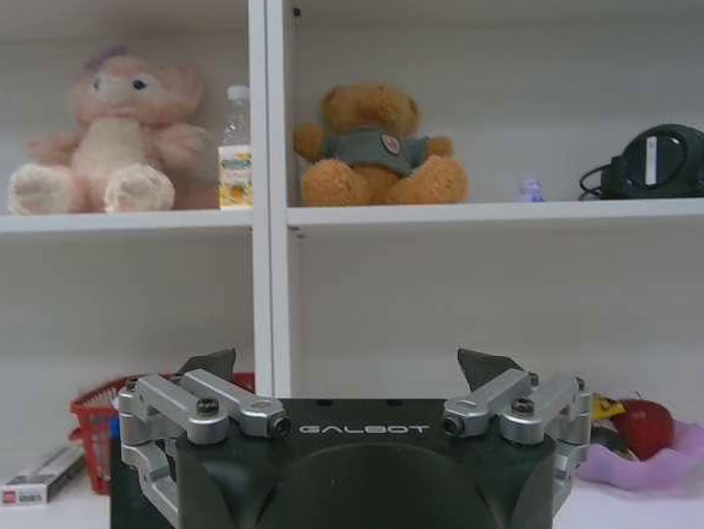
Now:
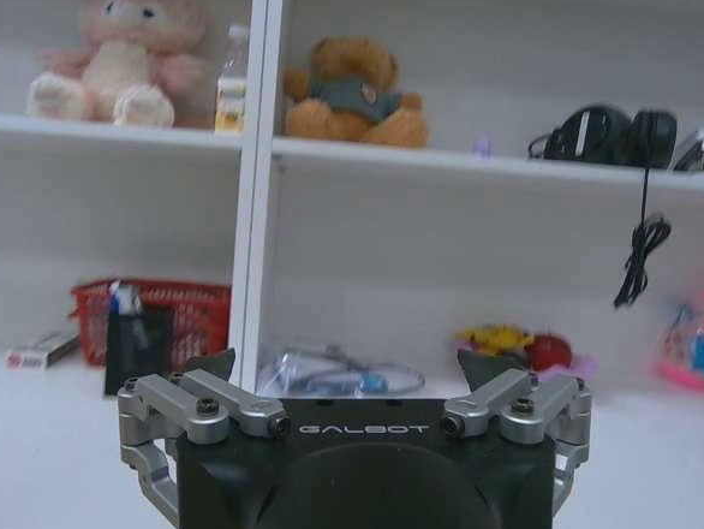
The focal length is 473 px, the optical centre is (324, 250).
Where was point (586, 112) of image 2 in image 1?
[652, 136]
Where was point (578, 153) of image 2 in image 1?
[650, 184]
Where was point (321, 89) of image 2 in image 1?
[336, 145]
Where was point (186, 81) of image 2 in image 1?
[185, 153]
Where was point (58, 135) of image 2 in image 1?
[42, 231]
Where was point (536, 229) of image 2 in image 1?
[599, 271]
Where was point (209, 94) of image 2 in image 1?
[211, 164]
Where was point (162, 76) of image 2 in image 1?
[159, 150]
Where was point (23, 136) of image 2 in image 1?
[7, 235]
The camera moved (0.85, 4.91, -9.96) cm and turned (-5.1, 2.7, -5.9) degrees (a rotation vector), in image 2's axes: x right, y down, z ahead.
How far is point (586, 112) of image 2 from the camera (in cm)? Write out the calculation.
In image 1: (652, 136)
Lens distortion: small
With the camera's turn undone = (652, 136) rotated by (5.1, -2.7, 5.9) degrees = (639, 128)
Parallax in x = 639 - 586 = 53 px
Pixels from centre = 639 - 324 = 315 px
Depth = (focal length * move right - pixels from centre * move ahead) / parallax = (473 * 0.85 - 315 * (-9.96)) / 53 = (402.05 - (-3137.4)) / 53 = 3539.45 / 53 = 66.8 cm
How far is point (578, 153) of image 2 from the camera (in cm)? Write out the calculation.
In image 1: (650, 184)
Lens distortion: small
With the camera's turn undone = (650, 184) rotated by (5.1, -2.7, 5.9) degrees = (629, 176)
Parallax in x = 629 - 578 = 51 px
Pixels from centre = 629 - 324 = 305 px
Depth = (focal length * move right - pixels from centre * move ahead) / parallax = (473 * 0.85 - 305 * (-9.96)) / 51 = (402.05 - (-3037.8)) / 51 = 3439.85 / 51 = 67.4 cm
